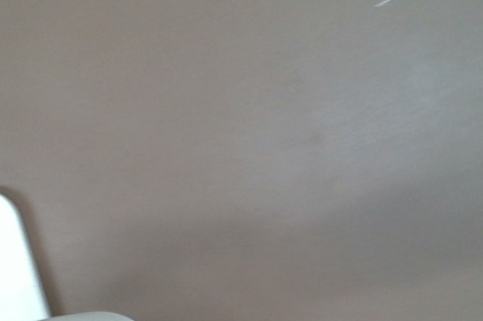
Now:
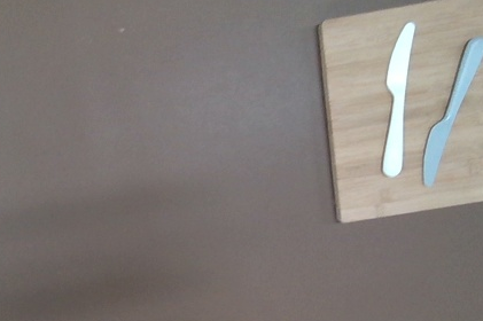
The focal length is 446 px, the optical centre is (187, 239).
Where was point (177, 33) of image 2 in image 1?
out of view
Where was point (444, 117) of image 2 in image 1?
out of view
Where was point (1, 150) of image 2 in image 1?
[209, 221]
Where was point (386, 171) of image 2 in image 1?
out of view
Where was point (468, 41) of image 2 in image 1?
out of view
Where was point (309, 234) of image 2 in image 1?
out of view
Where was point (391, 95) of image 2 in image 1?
out of view
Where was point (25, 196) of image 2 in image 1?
[252, 284]
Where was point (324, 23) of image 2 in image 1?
out of view
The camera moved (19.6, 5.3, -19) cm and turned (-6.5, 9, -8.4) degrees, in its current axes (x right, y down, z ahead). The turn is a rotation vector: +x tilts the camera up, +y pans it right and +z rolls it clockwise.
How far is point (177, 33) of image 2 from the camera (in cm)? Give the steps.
Match in image 1: out of view, so can't triangulate
Depth by eye ≈ 51.8 cm
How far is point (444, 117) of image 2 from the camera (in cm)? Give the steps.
Match in image 1: out of view, so can't triangulate
Depth by eye ≈ 52.3 cm
